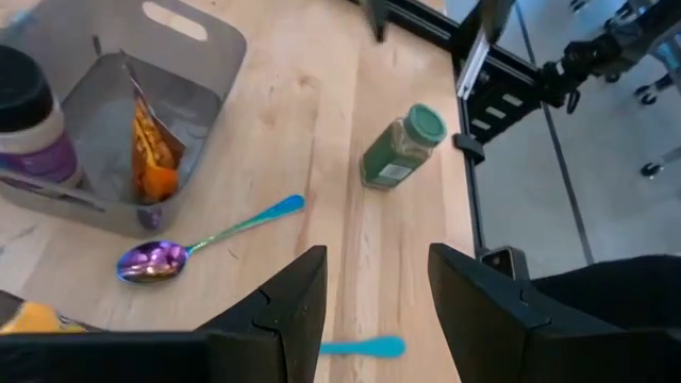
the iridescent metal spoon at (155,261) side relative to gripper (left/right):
left
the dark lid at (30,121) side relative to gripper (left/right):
left
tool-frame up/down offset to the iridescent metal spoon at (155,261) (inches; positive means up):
-3.1
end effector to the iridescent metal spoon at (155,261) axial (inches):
5.0
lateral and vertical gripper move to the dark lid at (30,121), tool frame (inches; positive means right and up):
[-7.3, 1.1]
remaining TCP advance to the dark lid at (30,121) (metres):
0.096
